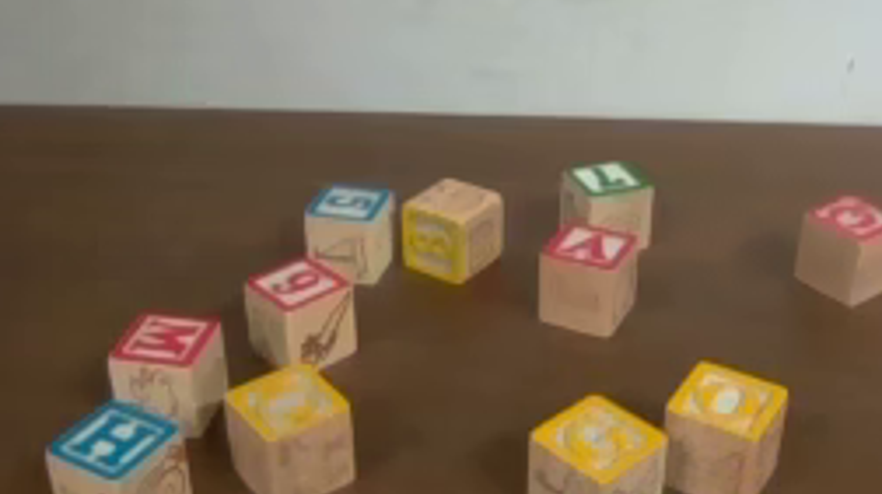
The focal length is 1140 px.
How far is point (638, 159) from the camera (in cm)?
58.1
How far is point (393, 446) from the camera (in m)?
0.387
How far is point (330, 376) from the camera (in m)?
0.422
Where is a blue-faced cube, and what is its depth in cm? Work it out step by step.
Pixel: (120, 481)
Edge pixels: (55, 491), (184, 448)
Apparent size = sqrt((184 - 55)^2 + (491 - 448)^2) = 136 px
True size ≈ 4.0 cm
Depth = focal length * true size / apparent size = 1140 * 4.0 / 136 = 33.5 cm
